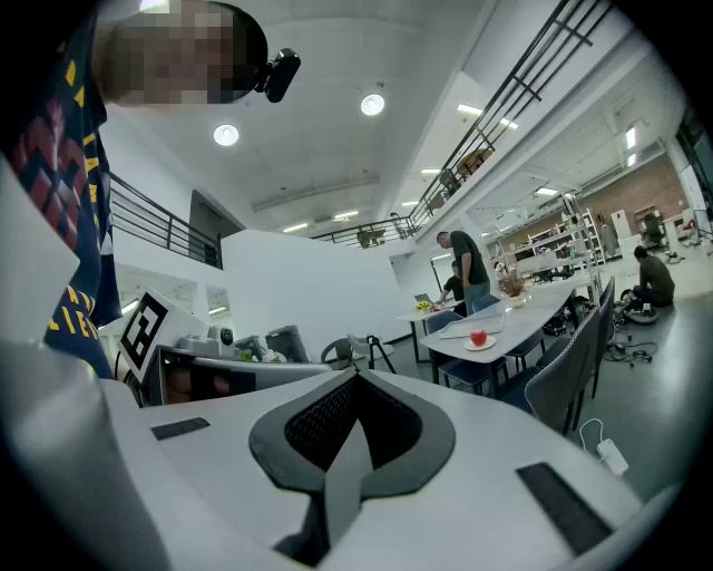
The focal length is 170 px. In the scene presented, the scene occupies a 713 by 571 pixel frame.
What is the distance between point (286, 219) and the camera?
6.91 m

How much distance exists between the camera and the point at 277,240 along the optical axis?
3598mm

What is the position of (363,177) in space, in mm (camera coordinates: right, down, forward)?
(220, -4227, 5755)

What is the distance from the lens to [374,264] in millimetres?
3890

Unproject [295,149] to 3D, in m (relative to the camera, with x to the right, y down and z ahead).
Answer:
(-1.842, -4.104, 3.993)

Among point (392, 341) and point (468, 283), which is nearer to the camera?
point (468, 283)

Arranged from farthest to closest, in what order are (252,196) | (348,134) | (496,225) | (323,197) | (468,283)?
(323,197) > (252,196) > (348,134) > (496,225) > (468,283)

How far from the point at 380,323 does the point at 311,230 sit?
5.77m

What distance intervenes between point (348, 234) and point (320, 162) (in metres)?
2.61

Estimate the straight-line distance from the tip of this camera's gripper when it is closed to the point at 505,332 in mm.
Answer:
956

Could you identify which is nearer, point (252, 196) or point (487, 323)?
point (487, 323)

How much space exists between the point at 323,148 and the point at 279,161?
1.42 metres

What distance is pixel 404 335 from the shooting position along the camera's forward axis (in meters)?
3.78

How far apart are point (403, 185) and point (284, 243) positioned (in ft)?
16.13

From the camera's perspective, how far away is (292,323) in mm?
3384

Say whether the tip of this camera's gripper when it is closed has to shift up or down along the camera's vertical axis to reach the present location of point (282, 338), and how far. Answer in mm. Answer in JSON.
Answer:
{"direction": "down", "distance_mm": 842}

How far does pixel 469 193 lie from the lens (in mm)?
2795

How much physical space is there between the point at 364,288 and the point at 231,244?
344.0 centimetres

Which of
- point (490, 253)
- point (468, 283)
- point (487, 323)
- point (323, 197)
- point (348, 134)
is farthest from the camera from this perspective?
point (323, 197)

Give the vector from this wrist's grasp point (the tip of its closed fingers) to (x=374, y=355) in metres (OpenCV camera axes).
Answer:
(0.211, 0.755, 1.845)

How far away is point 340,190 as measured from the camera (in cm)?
608.0

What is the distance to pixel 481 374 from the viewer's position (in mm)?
871

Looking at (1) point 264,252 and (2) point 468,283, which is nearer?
(2) point 468,283

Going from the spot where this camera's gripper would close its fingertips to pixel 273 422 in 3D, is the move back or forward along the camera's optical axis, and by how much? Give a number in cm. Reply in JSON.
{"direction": "back", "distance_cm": 4.9}

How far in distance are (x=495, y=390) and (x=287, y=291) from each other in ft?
11.88

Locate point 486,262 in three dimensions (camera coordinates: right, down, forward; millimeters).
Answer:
(2759, -556, 3091)

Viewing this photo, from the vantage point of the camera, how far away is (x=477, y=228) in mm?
3213
